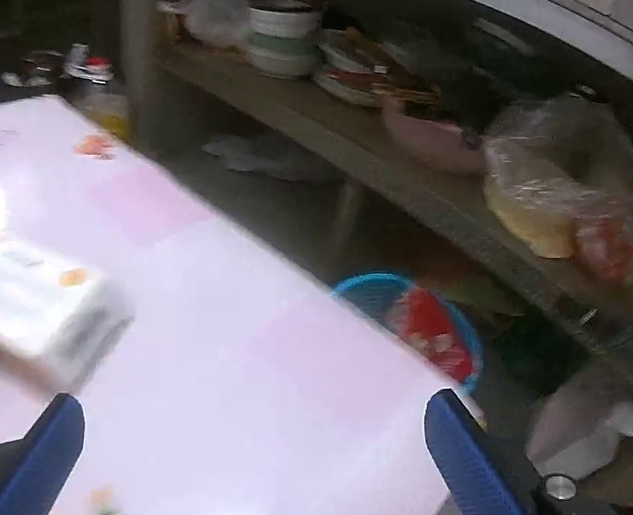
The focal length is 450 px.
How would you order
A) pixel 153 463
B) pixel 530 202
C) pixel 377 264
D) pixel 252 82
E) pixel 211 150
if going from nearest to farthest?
pixel 153 463, pixel 530 202, pixel 252 82, pixel 377 264, pixel 211 150

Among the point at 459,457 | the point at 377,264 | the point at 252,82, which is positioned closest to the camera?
the point at 459,457

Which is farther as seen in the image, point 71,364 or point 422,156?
point 422,156

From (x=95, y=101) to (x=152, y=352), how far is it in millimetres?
999

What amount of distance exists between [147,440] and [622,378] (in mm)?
653

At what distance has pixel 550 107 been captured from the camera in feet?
1.771

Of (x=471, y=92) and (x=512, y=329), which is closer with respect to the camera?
(x=471, y=92)

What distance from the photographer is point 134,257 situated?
0.980 feet

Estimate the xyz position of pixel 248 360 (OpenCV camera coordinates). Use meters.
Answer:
(-0.039, 0.060, 0.256)

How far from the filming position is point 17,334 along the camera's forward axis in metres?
0.195

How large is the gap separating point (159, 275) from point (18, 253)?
0.098m

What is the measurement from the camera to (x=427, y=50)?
0.844 meters

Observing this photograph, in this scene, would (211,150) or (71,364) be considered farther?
(211,150)

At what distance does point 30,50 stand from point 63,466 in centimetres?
155.7

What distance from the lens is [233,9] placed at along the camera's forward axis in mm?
923

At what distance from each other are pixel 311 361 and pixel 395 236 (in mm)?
882

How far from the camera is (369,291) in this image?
745 millimetres

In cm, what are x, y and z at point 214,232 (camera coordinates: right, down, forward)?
(-7.7, -1.9, 33.5)

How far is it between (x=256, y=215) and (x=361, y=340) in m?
0.898

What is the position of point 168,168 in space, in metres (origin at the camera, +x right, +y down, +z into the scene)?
(-0.424, -0.263, 1.235)

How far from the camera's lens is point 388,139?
0.782 m

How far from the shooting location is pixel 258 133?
134.8 cm

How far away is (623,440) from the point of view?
1.872ft
